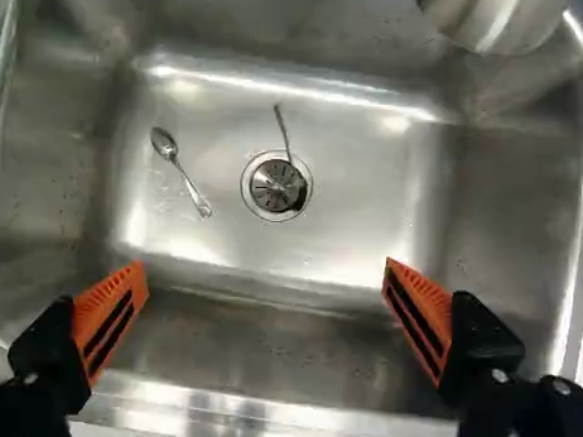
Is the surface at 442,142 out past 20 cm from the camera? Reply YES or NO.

YES.

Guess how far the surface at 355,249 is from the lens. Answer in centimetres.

49.0

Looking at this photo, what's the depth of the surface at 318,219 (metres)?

0.487

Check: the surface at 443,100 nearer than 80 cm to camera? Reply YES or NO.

YES.

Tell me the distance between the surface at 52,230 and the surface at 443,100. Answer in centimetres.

54.8

